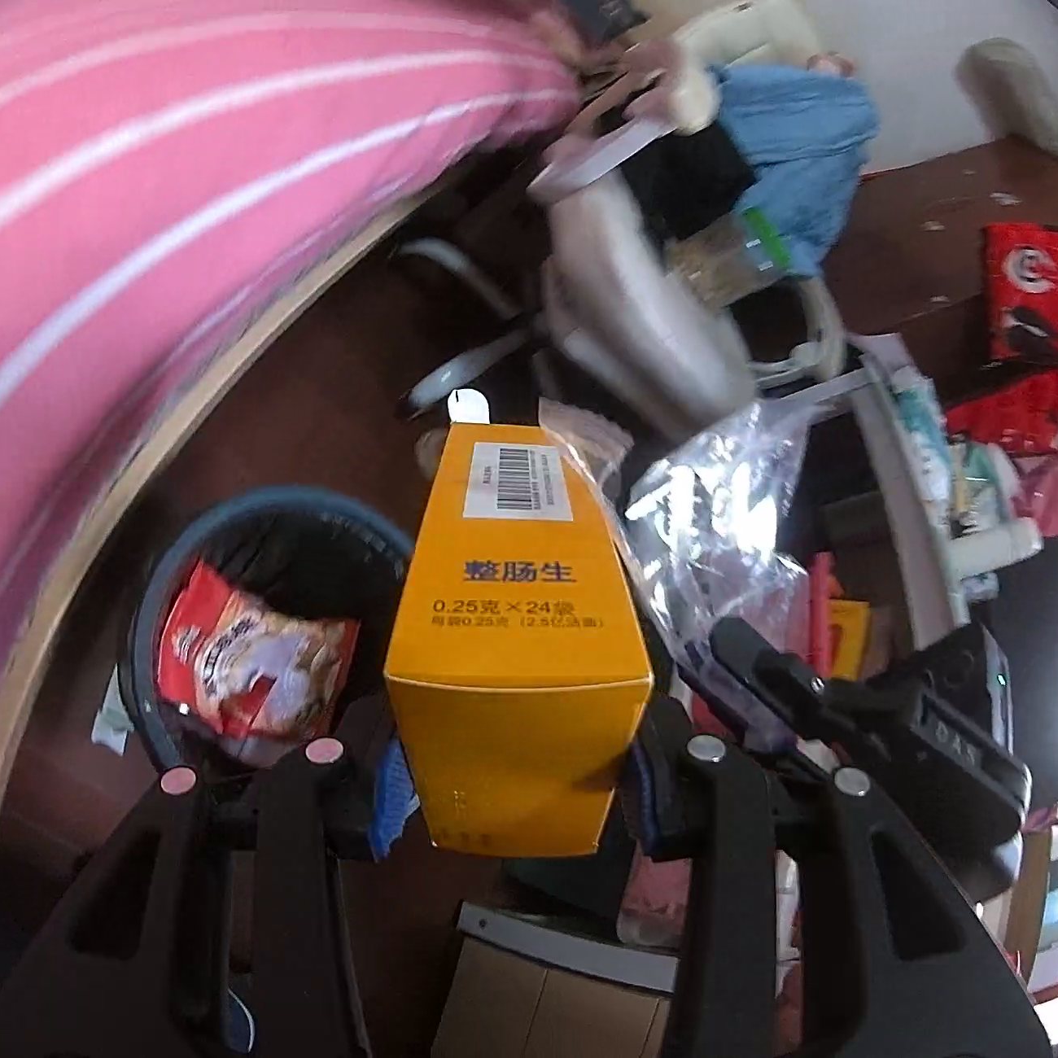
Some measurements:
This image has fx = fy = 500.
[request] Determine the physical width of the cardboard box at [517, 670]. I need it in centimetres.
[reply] ~4.4cm
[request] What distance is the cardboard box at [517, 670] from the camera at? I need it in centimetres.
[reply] ~7.6cm
